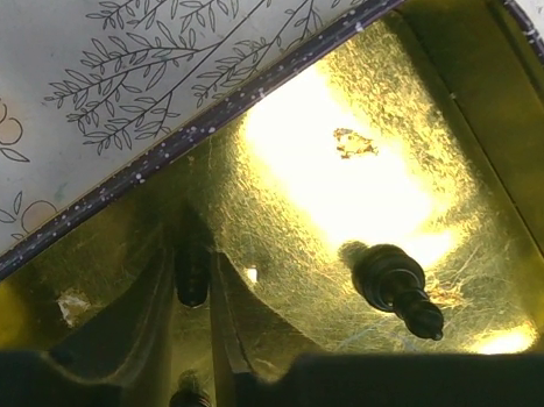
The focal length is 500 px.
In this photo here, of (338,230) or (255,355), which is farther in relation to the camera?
(338,230)

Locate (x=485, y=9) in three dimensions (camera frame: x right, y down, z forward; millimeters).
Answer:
(43, -40, 109)

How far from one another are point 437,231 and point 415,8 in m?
0.068

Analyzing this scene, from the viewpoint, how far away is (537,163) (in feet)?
0.446

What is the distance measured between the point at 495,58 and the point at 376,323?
90 millimetres

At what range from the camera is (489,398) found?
34mm

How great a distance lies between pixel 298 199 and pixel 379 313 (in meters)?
0.047

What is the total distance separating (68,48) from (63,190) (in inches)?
1.72

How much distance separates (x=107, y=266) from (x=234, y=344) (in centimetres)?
8.8

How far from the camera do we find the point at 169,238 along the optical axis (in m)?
0.155

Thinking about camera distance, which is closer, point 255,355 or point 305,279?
point 255,355

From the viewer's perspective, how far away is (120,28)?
143 mm

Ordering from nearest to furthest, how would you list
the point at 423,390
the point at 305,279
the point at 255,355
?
the point at 423,390, the point at 255,355, the point at 305,279

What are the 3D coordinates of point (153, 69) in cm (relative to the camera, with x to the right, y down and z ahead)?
(-3.6, -4.1, 14.7)

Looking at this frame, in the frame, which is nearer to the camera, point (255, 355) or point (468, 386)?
point (468, 386)

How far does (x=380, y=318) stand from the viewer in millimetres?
171

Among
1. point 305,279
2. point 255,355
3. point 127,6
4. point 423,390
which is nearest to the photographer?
point 423,390

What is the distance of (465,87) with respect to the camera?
0.144 m

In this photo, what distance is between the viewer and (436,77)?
0.506 feet

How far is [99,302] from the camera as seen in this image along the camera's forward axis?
0.514 feet

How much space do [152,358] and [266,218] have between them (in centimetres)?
8.6

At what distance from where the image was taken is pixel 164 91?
149mm

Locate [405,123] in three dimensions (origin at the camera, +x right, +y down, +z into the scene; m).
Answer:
(0.039, -0.024, 0.157)
